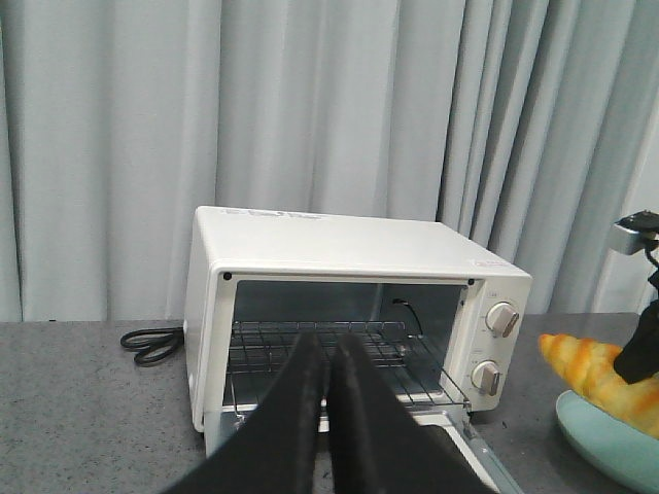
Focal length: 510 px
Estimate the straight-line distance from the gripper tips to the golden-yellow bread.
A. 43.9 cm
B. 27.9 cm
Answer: A
